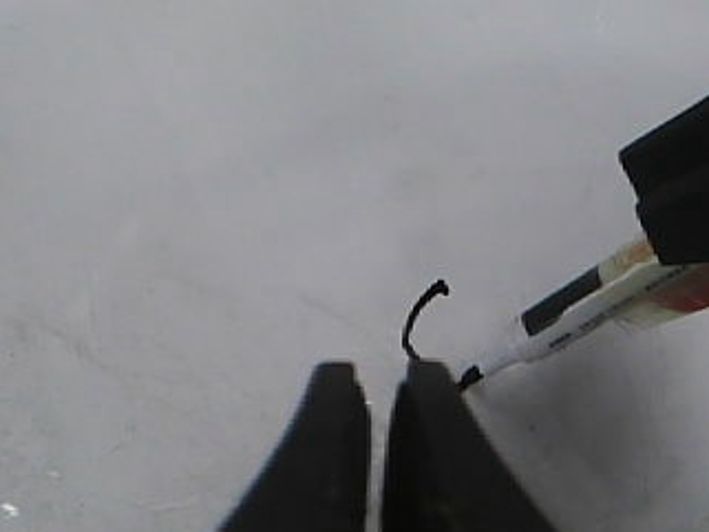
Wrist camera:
> How far apart are pixel (259, 171) and pixel (341, 263) in real space, point to point, in m?
Around 0.037 metres.
> Nearer to camera: pixel (557, 413), or pixel (259, 171)?
Pixel (259, 171).
> Compute the depth of pixel (310, 32) in camera coordinates. Measure in m.
Around 0.342 metres.
> Camera distance of pixel (20, 175), in m?
Around 0.271 metres.
> How far does pixel (20, 175) sit from pixel (557, 413), in m?
Around 0.193 metres.
> Which one is farther, camera-wise: pixel (171, 376) or pixel (548, 316)?
Pixel (548, 316).
> Give me the range from the camera to pixel (341, 263). Measure in m.
Around 0.327 metres.
